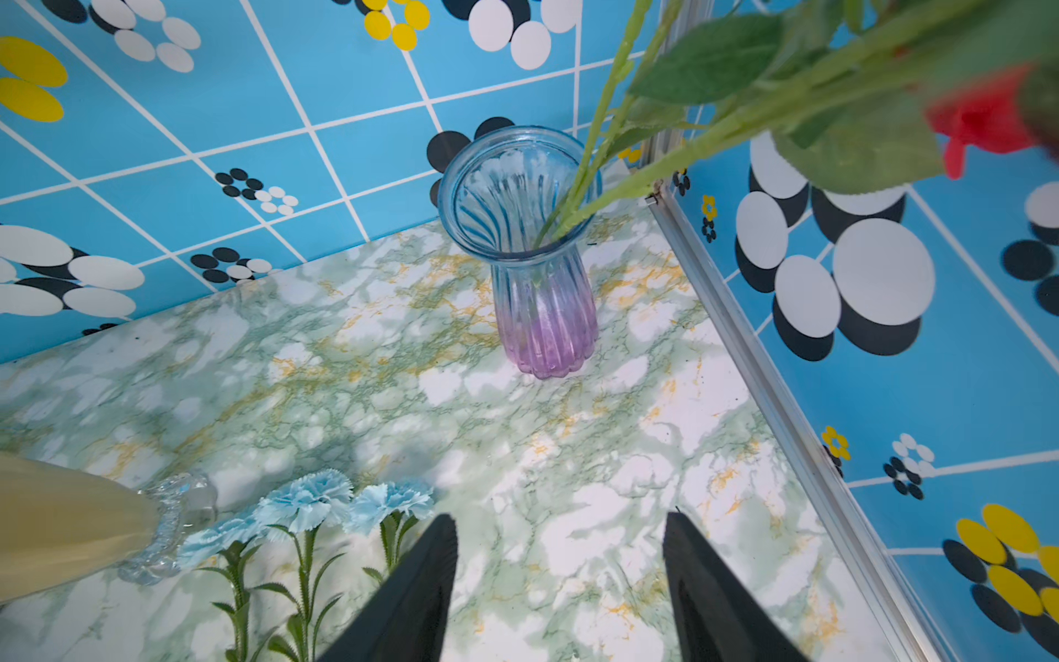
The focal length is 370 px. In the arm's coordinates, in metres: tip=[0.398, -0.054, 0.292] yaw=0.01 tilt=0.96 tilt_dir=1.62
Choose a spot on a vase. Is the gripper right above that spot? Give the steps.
Vase: at (509, 177)
Where the gripper would land: (567, 537)
Offset right in the image ≈ -0.034 m
Offset up in the image ≈ 0.200 m
Image right, in the arm's axes = (cos(yaw), sin(yaw)) = (cos(0.01), sin(0.01)) = (1.000, 0.010)
Image up, in the arm's axes = (-sin(yaw), cos(yaw)) = (-0.010, 1.000)
Move = offset right * image right + offset up * image up = -0.034 * (1.000, 0.010) + 0.200 * (-0.010, 1.000) = (-0.036, 0.200) m
Target = tip + move = (0.398, -0.054) + (-0.036, 0.200) = (0.362, 0.146) m
Distance to move = sqrt((-0.036)^2 + 0.200^2) = 0.203 m
Lined up (within 0.02 m)? 0.203 >= 0.02, so no
